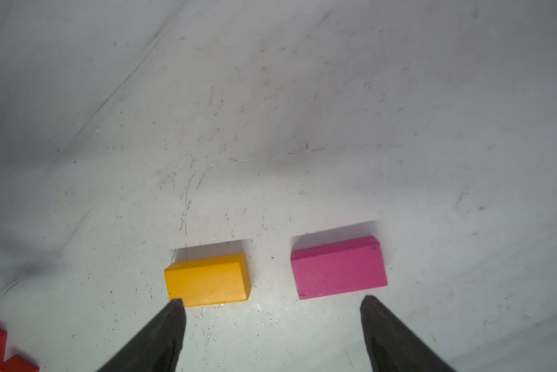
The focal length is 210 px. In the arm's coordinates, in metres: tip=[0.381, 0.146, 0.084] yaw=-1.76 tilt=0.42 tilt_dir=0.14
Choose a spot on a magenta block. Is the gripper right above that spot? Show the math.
Magenta block: pixel (338, 268)
Where the gripper would land: (285, 252)
Offset right in the picture: about 0.037 m
Offset up in the picture: about -0.003 m
Picture right, in the arm's axes = (cos(yaw), sin(yaw)) = (cos(-1.76), sin(-1.76)) = (-0.188, -0.982)
Picture up, in the arm's axes = (-sin(yaw), cos(yaw)) = (0.982, -0.188)
Move = offset right * picture right + offset up * picture up = 0.037 * (-0.188, -0.982) + (-0.003) * (0.982, -0.188) = (-0.010, -0.036) m
Target = tip + move = (0.381, 0.146) + (-0.010, -0.036) = (0.371, 0.110) m
Distance to move = sqrt((-0.010)^2 + (-0.036)^2) = 0.037 m
Lined up (within 0.02 m)? 0.037 >= 0.02, so no
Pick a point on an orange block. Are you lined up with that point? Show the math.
Orange block: pixel (208, 281)
Where the gripper would land: (285, 252)
Offset right in the picture: about -0.055 m
Offset up in the picture: about -0.019 m
Picture right, in the arm's axes = (cos(yaw), sin(yaw)) = (cos(-1.76), sin(-1.76)) = (-0.188, -0.982)
Picture up, in the arm's axes = (-sin(yaw), cos(yaw)) = (0.982, -0.188)
Move = offset right * picture right + offset up * picture up = -0.055 * (-0.188, -0.982) + (-0.019) * (0.982, -0.188) = (-0.008, 0.058) m
Target = tip + move = (0.381, 0.146) + (-0.008, 0.058) = (0.373, 0.204) m
Distance to move = sqrt((-0.008)^2 + 0.058^2) = 0.059 m
Lined up (within 0.02 m)? 0.059 >= 0.02, so no
